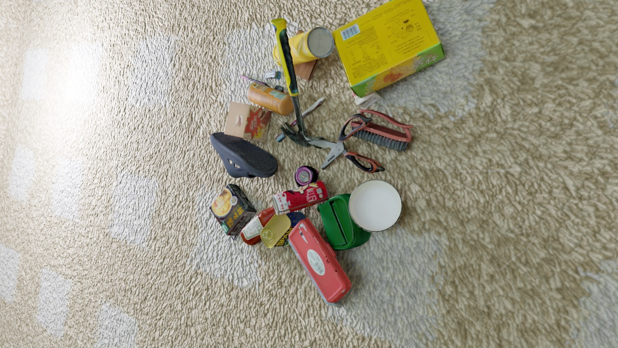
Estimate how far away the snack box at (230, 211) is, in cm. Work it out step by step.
Endpoints: (245, 195), (219, 224)
Actual size ≈ 11.2 cm
Apparent size = √((245 - 219)² + (224 - 195)²) = 39 px
Focal length ≈ 440 px
Depth = focal length · actual size / apparent size = 440 · 11.2 / 39 = 126.4 cm
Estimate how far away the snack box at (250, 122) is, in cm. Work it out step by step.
Endpoints: (226, 117), (268, 126)
Actual size ≈ 12.0 cm
Apparent size = √((268 - 226)² + (126 - 117)²) = 43 px
Depth = focal length · actual size / apparent size = 440 · 12.0 / 43 = 122.8 cm
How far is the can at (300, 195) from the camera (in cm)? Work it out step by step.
Endpoints: (273, 206), (327, 189)
Actual size ≈ 13.7 cm
Apparent size = √((327 - 273)² + (206 - 189)²) = 57 px
Depth = focal length · actual size / apparent size = 440 · 13.7 / 57 = 105.8 cm
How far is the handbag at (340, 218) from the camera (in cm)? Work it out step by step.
Endpoints: (329, 198), (355, 247)
Actual size ≈ 13.1 cm
Apparent size = √((355 - 329)² + (247 - 198)²) = 55 px
Depth = focal length · actual size / apparent size = 440 · 13.1 / 55 = 104.8 cm
